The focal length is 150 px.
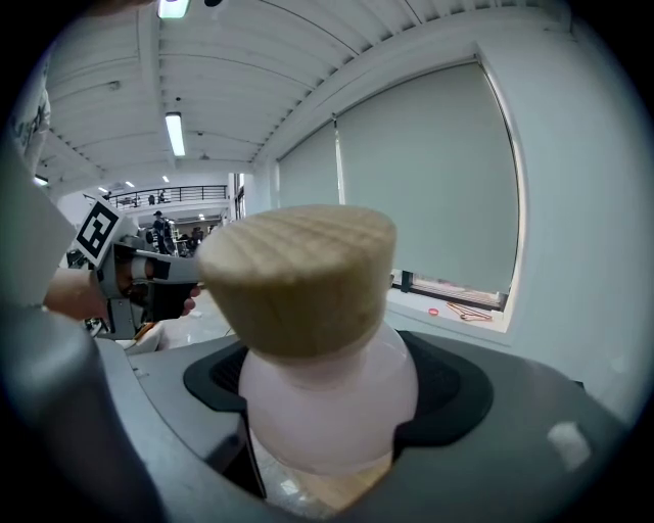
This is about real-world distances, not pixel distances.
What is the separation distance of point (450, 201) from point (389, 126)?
0.950 meters

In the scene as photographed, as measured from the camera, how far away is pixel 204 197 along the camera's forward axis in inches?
254.37

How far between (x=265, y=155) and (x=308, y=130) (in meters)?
1.403

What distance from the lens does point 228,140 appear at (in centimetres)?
222.4

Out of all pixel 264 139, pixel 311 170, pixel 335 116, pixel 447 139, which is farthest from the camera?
pixel 264 139

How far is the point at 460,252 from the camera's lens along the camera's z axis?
995mm

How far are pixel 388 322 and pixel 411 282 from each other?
47.0cm

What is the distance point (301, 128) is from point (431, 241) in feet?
7.831

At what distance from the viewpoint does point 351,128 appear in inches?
59.87

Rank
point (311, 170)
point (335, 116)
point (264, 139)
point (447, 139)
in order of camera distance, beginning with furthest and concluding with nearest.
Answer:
point (264, 139) > point (311, 170) > point (335, 116) > point (447, 139)

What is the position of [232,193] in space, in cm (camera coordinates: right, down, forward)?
(-501.2, -328.7, 685.3)

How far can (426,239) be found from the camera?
1198mm

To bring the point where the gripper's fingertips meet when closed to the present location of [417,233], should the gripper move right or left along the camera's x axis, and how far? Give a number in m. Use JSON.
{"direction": "right", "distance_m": 0.798}

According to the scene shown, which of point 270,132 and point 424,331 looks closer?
point 424,331

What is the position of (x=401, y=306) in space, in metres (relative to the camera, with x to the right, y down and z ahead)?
(0.642, 0.448, 1.256)

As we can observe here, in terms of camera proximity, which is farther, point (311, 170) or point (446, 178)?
point (311, 170)

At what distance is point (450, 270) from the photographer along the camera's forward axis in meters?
1.077

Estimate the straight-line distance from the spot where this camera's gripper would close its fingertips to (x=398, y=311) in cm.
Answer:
141.1

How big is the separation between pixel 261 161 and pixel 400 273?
374.1cm

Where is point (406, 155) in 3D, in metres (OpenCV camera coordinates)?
(0.703, -0.922, 1.161)

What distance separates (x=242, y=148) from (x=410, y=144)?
130.91 inches

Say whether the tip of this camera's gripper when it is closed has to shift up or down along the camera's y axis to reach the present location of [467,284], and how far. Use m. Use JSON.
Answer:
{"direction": "down", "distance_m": 0.171}

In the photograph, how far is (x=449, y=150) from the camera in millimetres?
880

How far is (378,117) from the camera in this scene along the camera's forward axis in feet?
4.060

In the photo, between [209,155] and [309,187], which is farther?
[209,155]

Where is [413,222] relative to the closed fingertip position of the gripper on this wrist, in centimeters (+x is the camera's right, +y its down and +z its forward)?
(76.6, -36.5, 115.5)

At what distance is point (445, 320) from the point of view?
97.2cm
